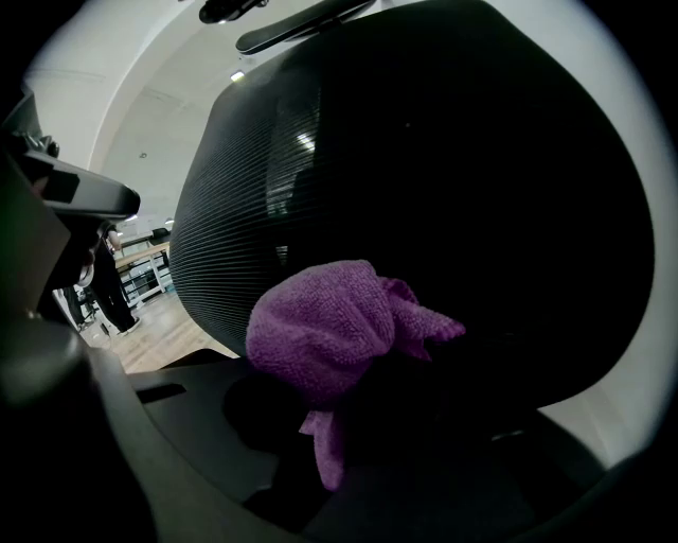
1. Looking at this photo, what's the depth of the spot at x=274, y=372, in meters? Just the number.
0.065
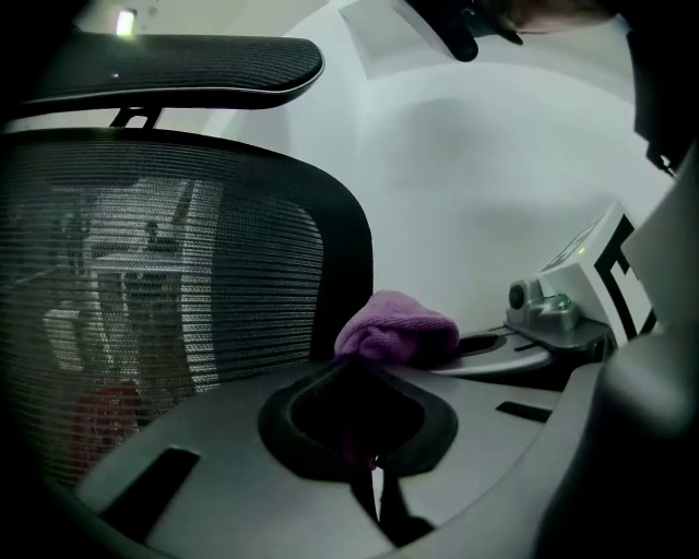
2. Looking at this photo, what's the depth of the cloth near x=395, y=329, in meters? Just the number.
0.102
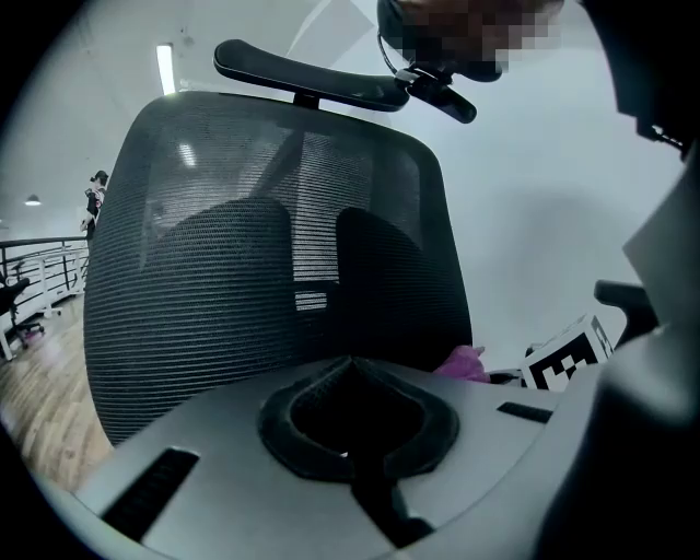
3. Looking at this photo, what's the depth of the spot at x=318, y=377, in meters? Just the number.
0.080
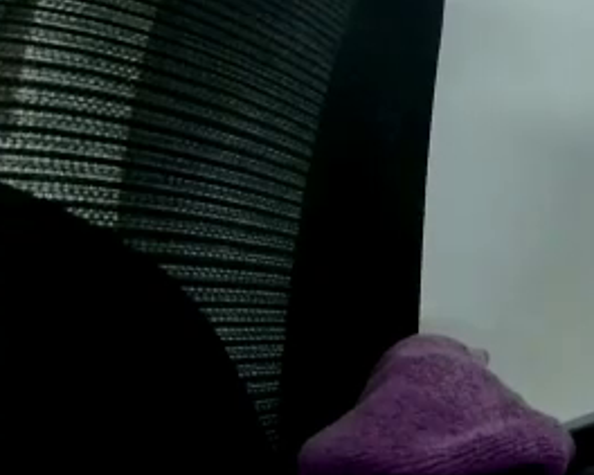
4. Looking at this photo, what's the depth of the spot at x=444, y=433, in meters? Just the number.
0.082
